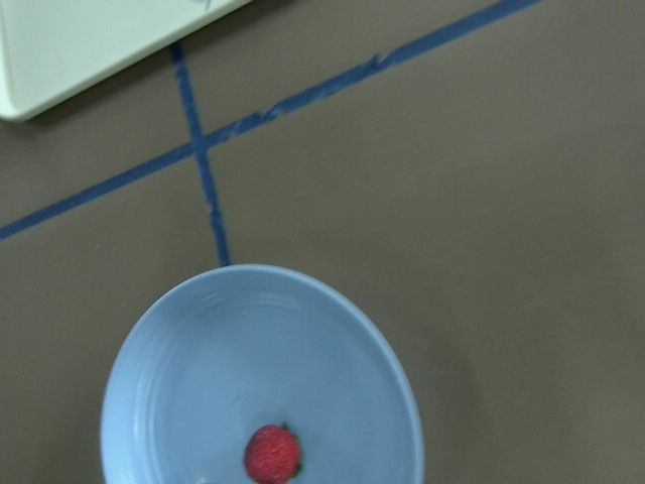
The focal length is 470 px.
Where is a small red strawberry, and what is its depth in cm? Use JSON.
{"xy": [272, 456], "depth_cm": 26.5}
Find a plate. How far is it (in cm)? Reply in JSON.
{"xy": [247, 348], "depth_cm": 28.9}
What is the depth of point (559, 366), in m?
0.24
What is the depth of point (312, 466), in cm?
27.0
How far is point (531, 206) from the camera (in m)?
0.25
